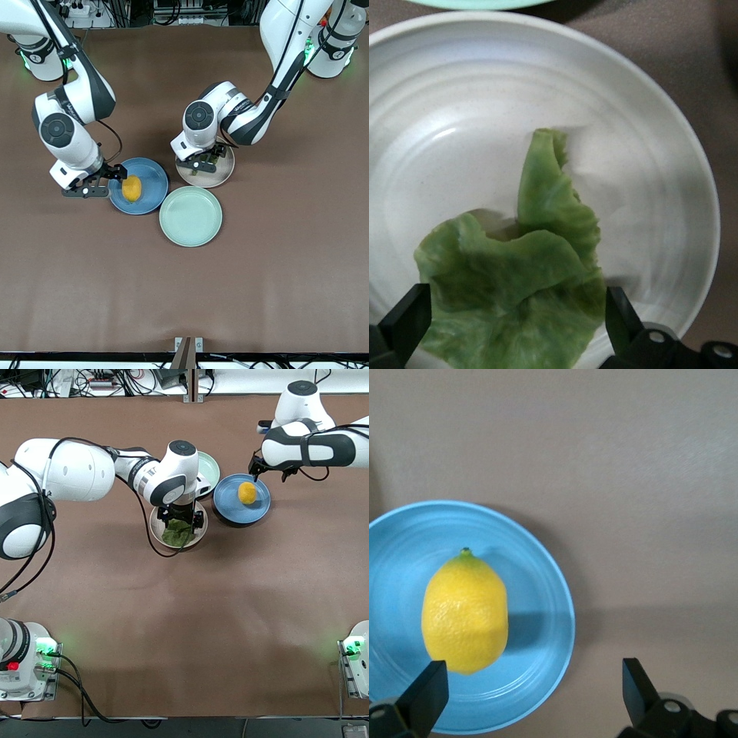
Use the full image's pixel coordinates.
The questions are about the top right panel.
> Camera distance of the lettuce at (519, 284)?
13.6 cm
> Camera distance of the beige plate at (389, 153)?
13.1 cm
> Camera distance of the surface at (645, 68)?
13.0 cm
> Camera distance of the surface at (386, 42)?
10.1 cm
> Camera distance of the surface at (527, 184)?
13.1 cm
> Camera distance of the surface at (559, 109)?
12.6 cm
